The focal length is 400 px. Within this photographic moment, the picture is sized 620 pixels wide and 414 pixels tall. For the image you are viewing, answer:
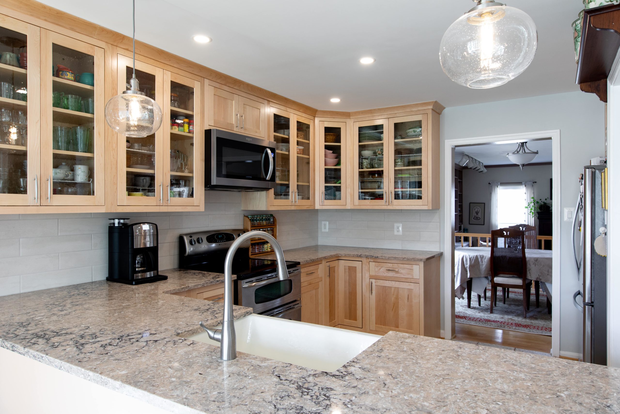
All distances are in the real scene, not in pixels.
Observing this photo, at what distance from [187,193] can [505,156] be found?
7.19 m

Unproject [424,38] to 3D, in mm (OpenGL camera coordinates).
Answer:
(662, 972, -2314)

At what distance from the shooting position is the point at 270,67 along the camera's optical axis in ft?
9.19

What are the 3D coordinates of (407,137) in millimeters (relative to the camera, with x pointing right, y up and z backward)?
(940, 667, -3869)

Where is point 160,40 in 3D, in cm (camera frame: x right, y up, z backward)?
(-87, 97, -234)

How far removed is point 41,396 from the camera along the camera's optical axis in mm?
1490

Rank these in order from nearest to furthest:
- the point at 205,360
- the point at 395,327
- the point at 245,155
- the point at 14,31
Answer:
the point at 205,360 → the point at 14,31 → the point at 245,155 → the point at 395,327

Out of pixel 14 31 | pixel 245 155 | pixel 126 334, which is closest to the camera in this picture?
pixel 126 334

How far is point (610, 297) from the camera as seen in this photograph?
1.60 meters

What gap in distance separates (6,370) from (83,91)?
1.36 metres

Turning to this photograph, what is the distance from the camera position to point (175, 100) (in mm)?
2633

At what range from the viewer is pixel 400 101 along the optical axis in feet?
12.1

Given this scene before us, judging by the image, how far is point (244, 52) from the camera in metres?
2.51

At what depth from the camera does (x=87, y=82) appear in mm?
2121

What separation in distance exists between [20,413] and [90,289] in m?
0.72

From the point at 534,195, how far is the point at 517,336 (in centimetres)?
610

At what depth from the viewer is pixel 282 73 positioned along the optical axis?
2920 millimetres

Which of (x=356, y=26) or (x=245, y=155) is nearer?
(x=356, y=26)

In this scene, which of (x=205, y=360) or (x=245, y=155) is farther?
(x=245, y=155)

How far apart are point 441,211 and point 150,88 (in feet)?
9.30

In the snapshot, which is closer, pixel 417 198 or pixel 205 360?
pixel 205 360

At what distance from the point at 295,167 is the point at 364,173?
75 cm

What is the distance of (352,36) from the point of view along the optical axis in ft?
7.49
